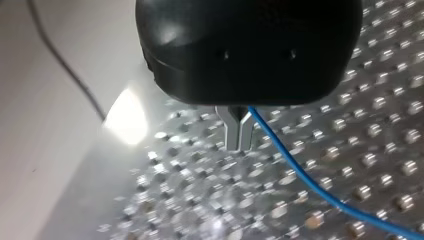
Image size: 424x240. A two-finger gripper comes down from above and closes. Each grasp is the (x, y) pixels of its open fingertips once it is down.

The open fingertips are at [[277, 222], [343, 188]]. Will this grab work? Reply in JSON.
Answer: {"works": false, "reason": "slips"}

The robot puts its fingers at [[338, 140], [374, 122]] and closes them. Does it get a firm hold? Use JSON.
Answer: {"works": false, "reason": "misses"}

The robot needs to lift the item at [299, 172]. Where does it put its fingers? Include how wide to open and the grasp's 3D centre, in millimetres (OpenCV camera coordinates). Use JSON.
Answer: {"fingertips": [[256, 161], [290, 143]], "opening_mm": 23, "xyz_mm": [35, 14, 185]}

